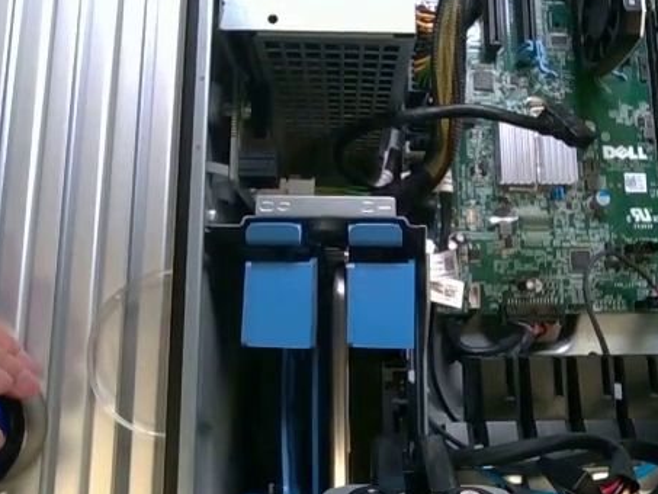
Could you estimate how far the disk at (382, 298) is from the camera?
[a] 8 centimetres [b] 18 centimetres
b
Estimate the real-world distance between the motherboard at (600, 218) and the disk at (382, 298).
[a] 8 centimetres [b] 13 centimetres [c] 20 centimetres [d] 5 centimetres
c
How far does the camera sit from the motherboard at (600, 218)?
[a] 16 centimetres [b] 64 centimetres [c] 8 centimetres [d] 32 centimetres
d
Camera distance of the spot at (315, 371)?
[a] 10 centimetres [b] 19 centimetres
b
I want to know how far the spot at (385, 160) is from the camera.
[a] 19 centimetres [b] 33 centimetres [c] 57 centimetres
b
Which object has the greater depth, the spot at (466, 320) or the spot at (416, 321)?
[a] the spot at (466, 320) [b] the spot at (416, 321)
a
